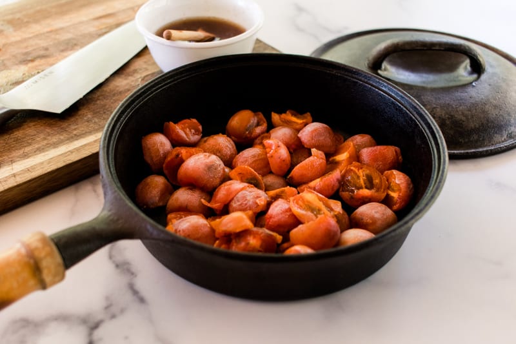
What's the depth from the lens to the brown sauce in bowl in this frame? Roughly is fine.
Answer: 27 inches
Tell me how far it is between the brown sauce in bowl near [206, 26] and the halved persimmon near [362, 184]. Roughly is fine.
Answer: 9 inches
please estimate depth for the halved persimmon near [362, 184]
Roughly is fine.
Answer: 22 inches
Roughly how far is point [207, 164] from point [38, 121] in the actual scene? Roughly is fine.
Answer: 7 inches
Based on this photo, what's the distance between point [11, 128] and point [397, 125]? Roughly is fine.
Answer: 12 inches
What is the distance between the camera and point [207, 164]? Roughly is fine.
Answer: 21 inches
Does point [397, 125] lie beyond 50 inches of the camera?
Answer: no
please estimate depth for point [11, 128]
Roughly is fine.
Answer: 24 inches
